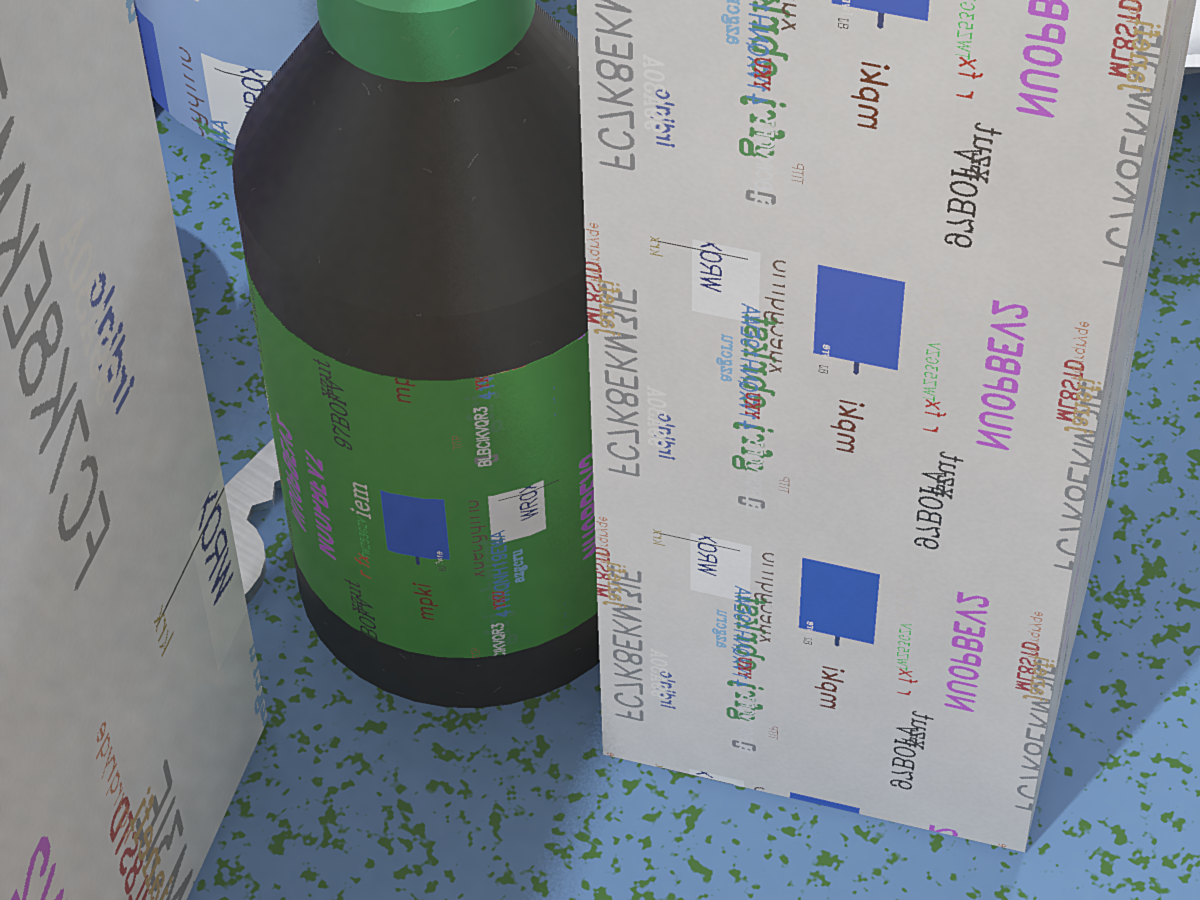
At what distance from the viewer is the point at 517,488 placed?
48.2 cm

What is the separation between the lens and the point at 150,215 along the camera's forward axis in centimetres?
41.9

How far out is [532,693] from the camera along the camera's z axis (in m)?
0.527

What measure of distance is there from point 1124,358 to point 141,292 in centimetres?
14.9

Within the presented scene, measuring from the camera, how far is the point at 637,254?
1.375ft

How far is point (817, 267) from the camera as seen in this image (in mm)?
411

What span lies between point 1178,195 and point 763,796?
0.497 ft

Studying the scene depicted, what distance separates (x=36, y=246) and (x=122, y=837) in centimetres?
11.6

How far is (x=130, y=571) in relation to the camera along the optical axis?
0.444 m

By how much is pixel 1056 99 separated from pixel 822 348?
0.198 ft

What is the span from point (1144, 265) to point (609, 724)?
112mm

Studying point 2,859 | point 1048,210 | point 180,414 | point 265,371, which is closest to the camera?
point 1048,210

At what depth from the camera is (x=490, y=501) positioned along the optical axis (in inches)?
18.99

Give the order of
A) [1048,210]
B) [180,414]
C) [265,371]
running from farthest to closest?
[265,371] > [180,414] > [1048,210]

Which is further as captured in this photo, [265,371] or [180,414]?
[265,371]

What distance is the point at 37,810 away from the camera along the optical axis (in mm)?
430

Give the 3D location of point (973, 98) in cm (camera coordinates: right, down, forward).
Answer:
(4.4, -4.2, 37.9)

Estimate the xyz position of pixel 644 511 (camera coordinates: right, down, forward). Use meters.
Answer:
(0.006, 0.009, 0.464)

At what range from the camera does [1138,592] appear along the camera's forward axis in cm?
53.8

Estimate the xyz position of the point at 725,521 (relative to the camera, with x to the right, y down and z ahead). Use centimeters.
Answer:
(1.8, 1.0, 46.0)

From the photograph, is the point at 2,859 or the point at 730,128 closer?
the point at 730,128

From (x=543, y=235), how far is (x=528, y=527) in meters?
0.060

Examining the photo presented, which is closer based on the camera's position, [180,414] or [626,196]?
[626,196]
